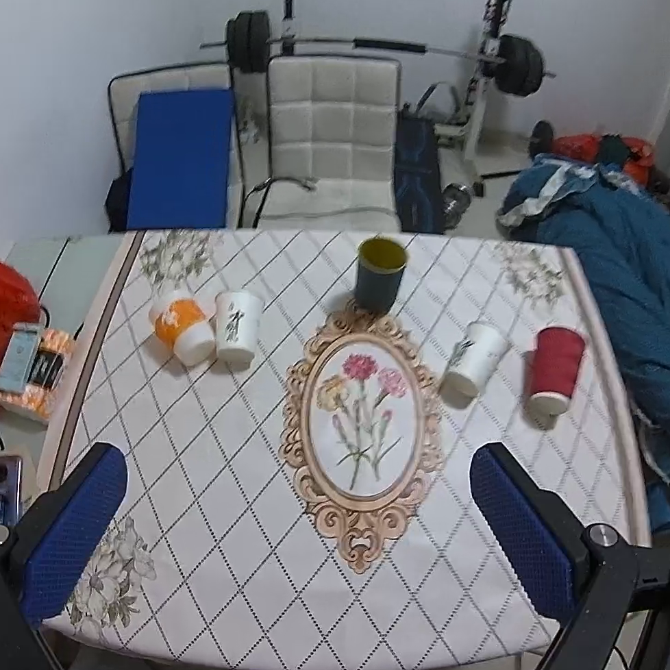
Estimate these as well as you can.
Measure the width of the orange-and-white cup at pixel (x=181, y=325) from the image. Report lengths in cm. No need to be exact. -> 7 cm
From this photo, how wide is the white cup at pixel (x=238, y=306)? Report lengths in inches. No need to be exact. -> 2 in
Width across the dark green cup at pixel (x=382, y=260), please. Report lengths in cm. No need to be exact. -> 6 cm
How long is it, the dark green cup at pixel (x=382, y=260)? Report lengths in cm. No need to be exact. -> 11 cm
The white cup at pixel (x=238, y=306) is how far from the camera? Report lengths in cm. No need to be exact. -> 57 cm
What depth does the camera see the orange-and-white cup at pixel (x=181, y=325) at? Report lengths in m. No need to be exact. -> 0.55 m
